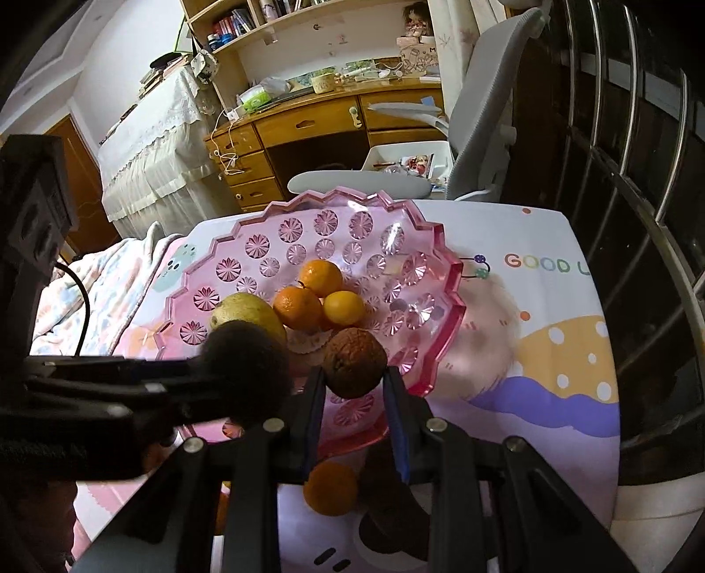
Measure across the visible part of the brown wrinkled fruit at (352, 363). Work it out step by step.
True size ≈ 3.1 cm
Opposite edges: (330, 337), (373, 388)
Size in pixels = √((373 - 330)² + (388 - 337)²) = 67 px
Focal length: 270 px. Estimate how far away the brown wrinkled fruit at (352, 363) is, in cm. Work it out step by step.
Depth = focal length · true size / size in pixels = 270 · 3.1 / 67 = 12.5 cm
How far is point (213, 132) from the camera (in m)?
1.032
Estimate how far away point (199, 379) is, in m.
0.091
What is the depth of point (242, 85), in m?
1.130
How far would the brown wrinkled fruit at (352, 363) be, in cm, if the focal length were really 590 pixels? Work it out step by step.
Depth = focal length · true size / size in pixels = 590 · 3.1 / 67 = 27.3 cm
